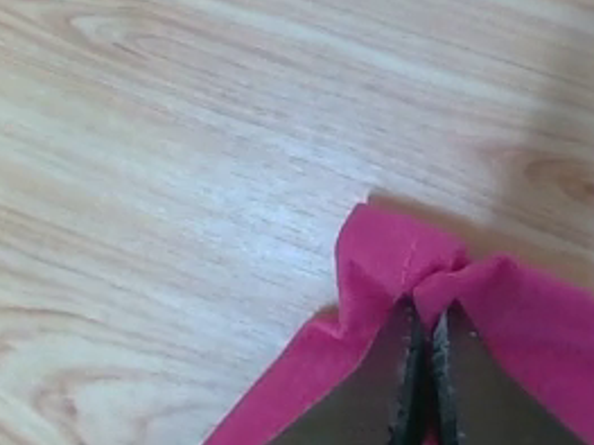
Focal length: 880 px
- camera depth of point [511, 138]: 14.1 centimetres
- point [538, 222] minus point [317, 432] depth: 5.1 centimetres
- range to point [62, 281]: 17.0 centimetres
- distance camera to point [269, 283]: 15.8 centimetres
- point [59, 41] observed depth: 16.1 centimetres
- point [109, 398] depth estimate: 17.2 centimetres
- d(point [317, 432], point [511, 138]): 6.9 centimetres
